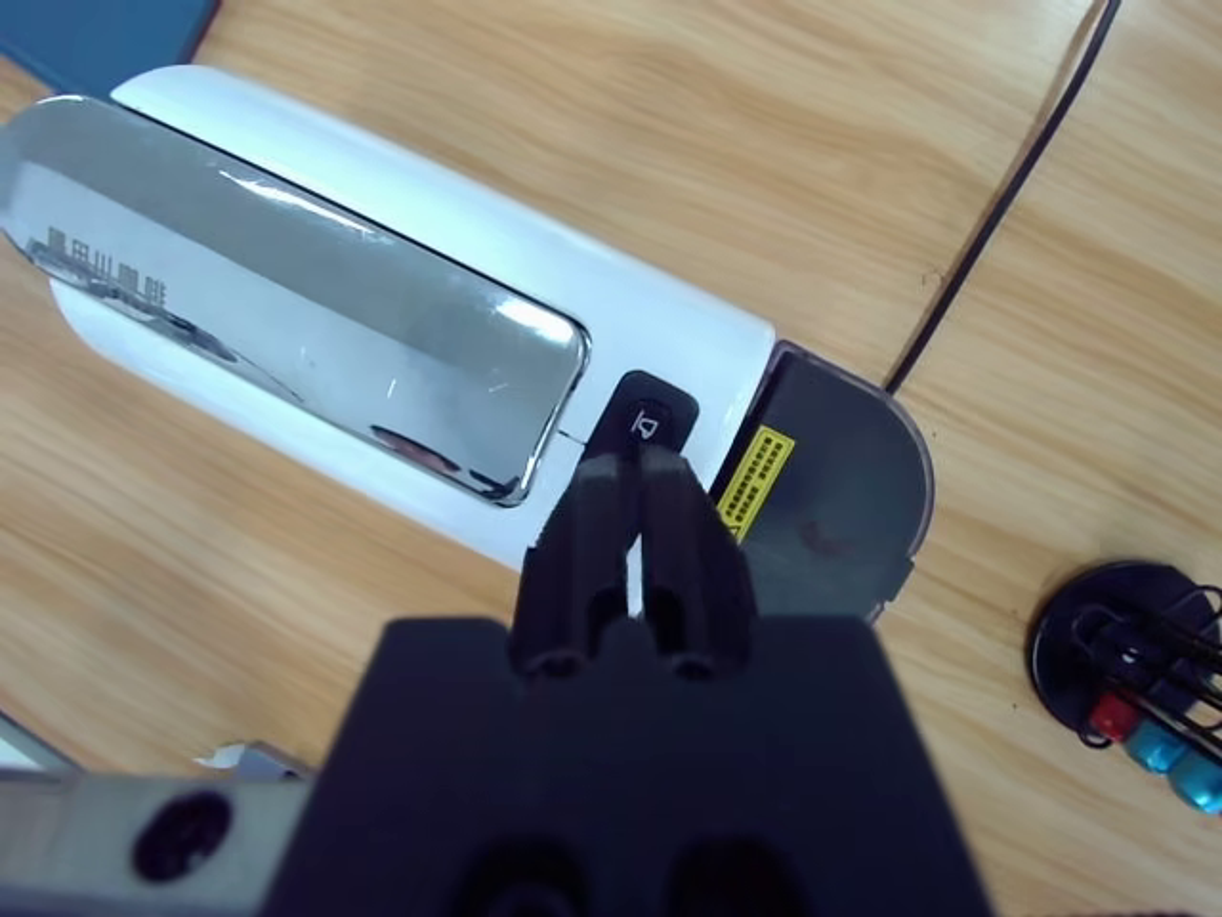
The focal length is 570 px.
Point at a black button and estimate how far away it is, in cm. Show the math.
Location: (655, 411)
Edges: (606, 410), (681, 448)
Span in the image = sqrt((681 - 606)^2 + (448 - 410)^2) = 84 px
Physical span ≈ 2.0 cm
Depth = focal length * physical span / span in the image = 570 * 2.0 / 84 = 13.6 cm
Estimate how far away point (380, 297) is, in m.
0.14
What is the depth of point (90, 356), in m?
0.39
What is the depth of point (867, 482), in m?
0.18
